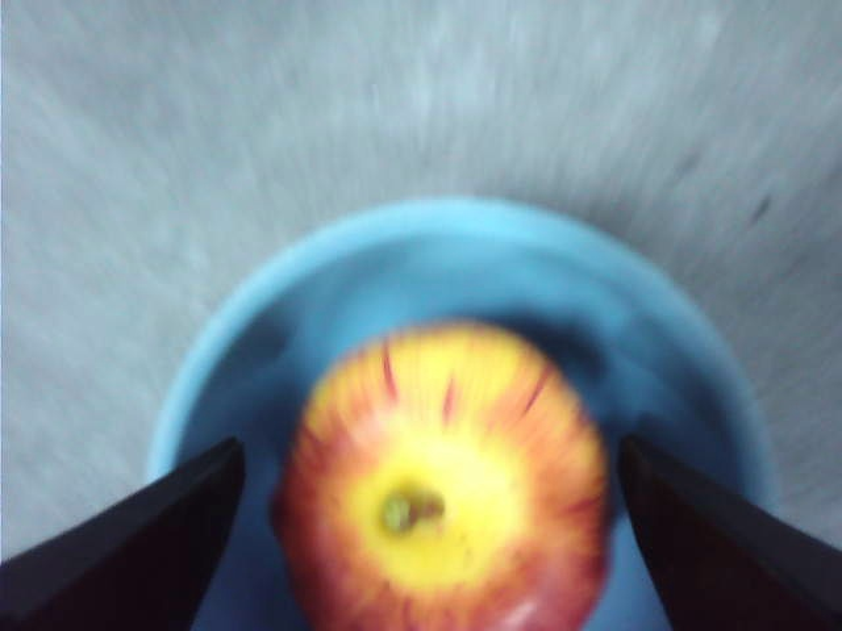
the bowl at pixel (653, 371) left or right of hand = right
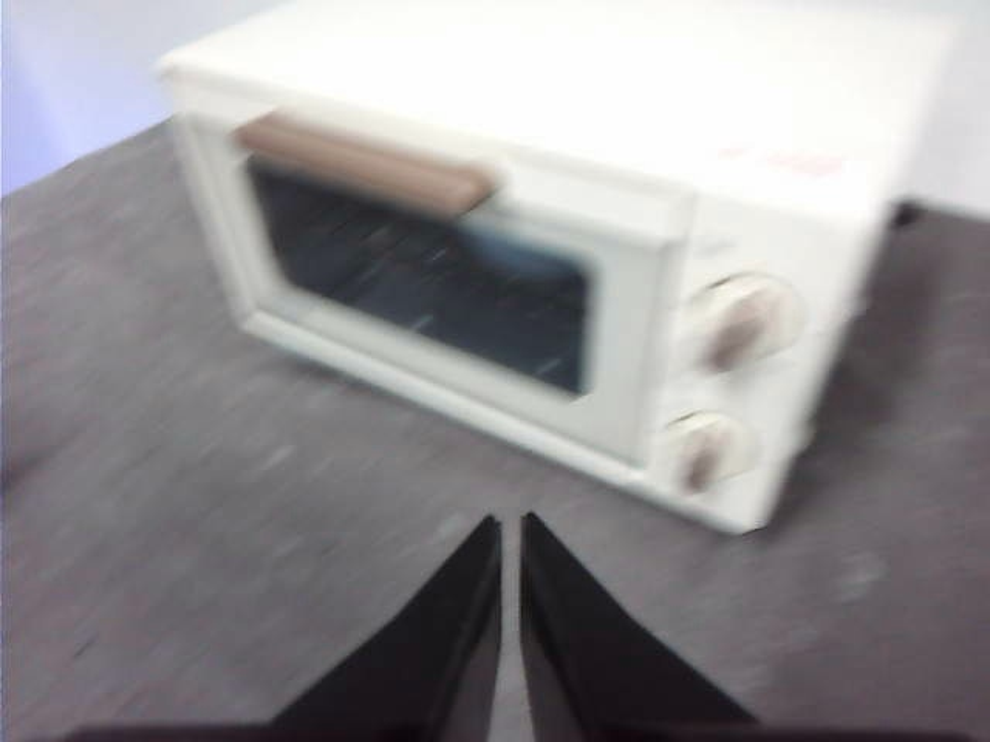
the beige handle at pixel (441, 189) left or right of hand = left
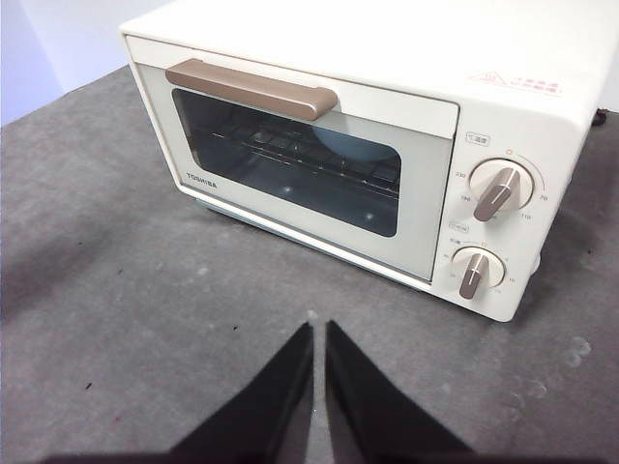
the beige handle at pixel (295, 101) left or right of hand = left
